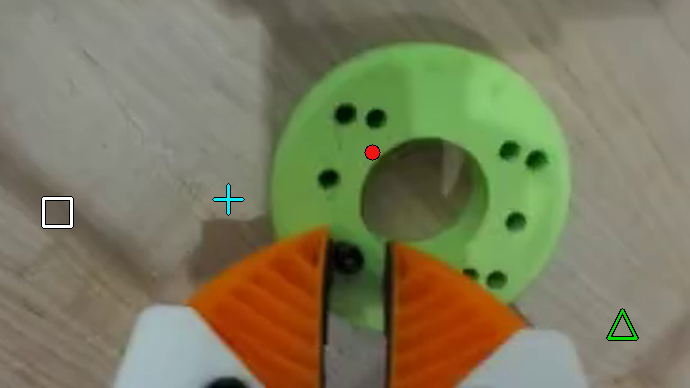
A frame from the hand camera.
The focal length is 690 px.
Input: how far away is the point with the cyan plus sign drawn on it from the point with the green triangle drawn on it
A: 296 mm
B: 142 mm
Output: B
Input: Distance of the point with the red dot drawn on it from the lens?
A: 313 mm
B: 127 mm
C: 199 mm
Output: C
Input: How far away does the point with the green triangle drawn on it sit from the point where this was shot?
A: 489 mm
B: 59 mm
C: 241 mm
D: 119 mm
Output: C
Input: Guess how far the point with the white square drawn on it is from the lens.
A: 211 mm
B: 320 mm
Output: A
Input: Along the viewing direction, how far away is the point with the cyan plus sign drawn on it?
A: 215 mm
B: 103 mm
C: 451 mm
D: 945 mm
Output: A
